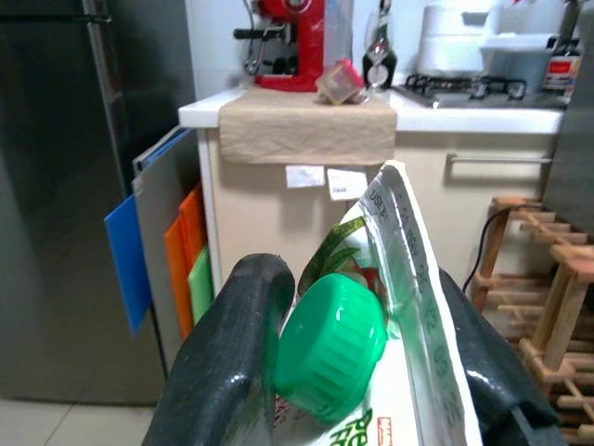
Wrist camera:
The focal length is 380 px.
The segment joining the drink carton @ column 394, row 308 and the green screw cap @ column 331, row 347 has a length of 18 mm.
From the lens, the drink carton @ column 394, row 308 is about 83 mm away.
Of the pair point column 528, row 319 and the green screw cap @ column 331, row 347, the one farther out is point column 528, row 319.
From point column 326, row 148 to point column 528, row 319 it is 500 mm.
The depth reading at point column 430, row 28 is 952 mm.
